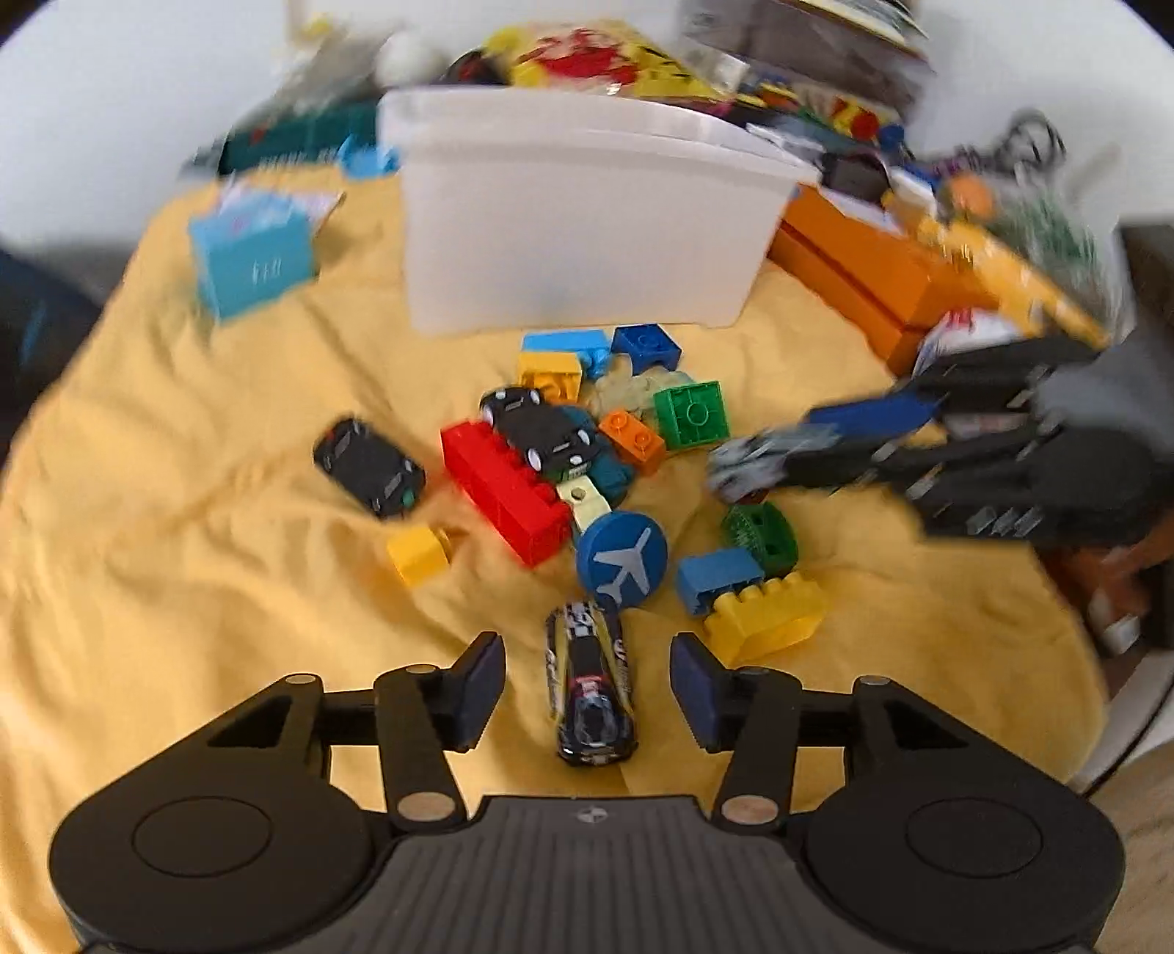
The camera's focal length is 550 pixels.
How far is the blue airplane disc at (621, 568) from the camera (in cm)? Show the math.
Real span ≈ 3.7 cm
Edge pixels: (621, 511), (621, 607)
Span in pixels = 607 - 511 = 96 px
Depth = focal length * real span / span in pixels = 550 * 3.7 / 96 = 21.2 cm
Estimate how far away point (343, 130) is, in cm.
44.1
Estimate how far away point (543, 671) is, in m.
0.192
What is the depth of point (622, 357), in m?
0.322
